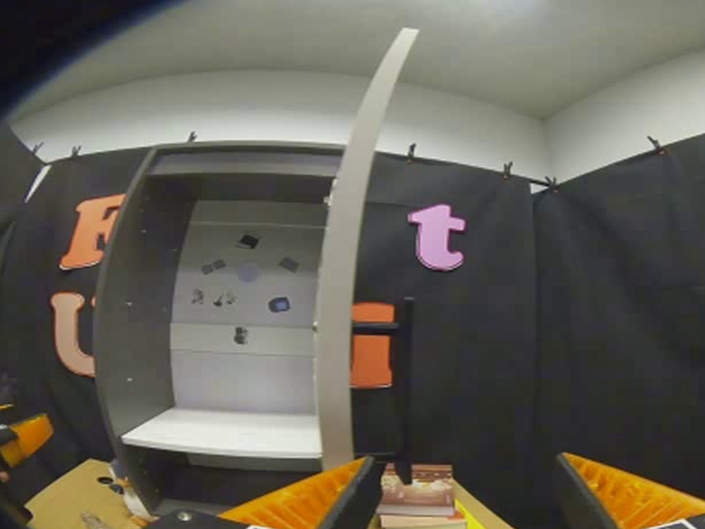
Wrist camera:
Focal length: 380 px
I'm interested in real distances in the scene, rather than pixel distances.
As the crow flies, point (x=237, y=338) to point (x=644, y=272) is 107.8cm.
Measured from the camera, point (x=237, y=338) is 86.3cm away.
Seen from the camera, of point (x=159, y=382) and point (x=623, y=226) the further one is point (x=623, y=226).
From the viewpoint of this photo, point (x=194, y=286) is 87.7cm away.
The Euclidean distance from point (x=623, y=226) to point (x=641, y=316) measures 31.9cm.
